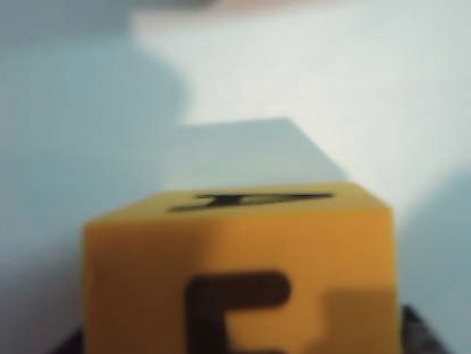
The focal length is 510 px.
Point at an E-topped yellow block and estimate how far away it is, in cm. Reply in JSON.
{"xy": [248, 286], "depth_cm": 7.2}
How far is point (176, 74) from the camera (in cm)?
12.7
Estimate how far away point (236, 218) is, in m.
0.073
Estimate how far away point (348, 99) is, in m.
0.136
